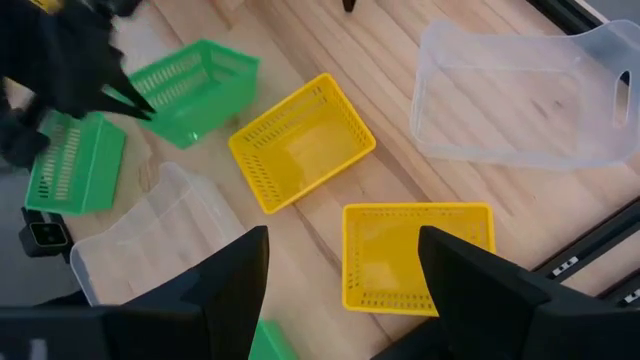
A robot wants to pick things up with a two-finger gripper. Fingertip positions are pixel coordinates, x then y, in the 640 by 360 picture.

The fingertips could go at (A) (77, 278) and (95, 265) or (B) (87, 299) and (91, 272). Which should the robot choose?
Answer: A

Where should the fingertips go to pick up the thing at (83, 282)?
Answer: [[79, 289], [100, 282]]

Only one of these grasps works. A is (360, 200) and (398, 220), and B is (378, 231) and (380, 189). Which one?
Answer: B

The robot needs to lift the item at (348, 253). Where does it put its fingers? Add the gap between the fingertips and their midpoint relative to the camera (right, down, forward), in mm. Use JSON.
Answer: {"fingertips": [[414, 289], [415, 318]], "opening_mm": 31, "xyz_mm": [109, 135, 357]}

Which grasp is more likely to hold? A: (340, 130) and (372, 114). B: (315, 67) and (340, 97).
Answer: A

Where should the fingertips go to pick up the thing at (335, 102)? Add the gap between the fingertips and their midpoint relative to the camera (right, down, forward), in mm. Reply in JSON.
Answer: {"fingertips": [[282, 96], [304, 126]], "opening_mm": 55, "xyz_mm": [-31, -94, 426]}

